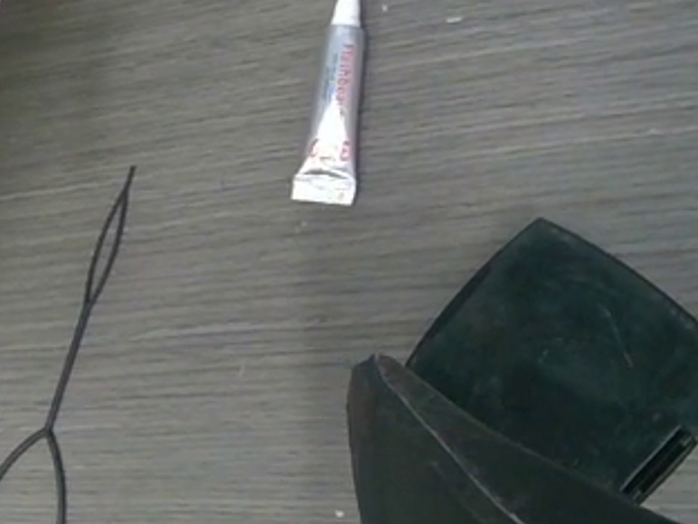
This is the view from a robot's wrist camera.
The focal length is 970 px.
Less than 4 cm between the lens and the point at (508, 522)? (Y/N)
N
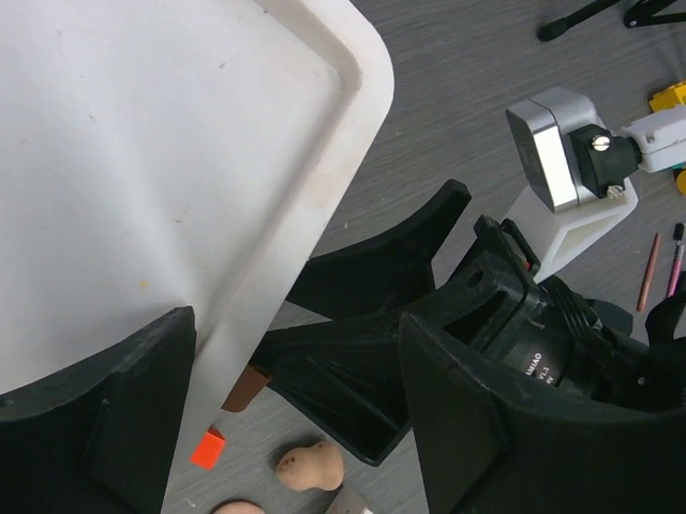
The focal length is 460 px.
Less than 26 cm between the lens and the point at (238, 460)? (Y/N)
N
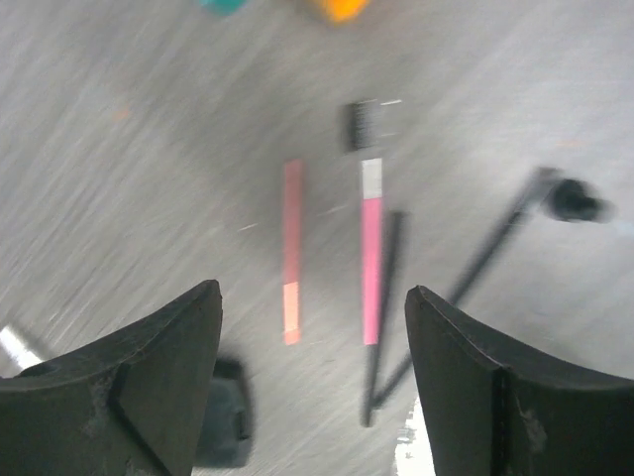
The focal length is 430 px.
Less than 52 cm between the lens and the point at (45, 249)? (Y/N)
Y
